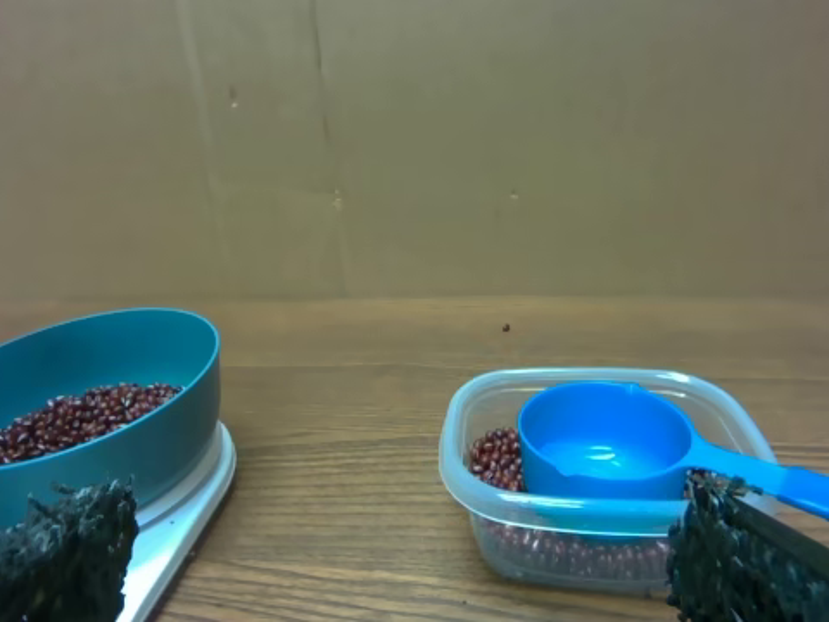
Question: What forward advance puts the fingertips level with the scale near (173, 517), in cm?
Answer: 17.1

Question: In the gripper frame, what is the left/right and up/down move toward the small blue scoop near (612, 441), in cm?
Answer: 11.2 to the right, 13.0 down

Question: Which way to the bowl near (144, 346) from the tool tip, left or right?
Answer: left

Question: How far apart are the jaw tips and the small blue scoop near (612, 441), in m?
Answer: 0.255

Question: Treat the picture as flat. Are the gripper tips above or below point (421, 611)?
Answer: Above.

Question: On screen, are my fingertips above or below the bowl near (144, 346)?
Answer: Below.

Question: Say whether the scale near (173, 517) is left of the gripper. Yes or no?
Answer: Yes.

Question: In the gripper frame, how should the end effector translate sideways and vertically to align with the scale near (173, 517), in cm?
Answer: 14.0 to the left, 17.3 down

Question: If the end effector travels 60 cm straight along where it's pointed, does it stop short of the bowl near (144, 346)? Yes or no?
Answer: No.

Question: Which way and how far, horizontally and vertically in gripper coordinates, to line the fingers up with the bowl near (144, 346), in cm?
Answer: 19.3 to the left, 11.8 down

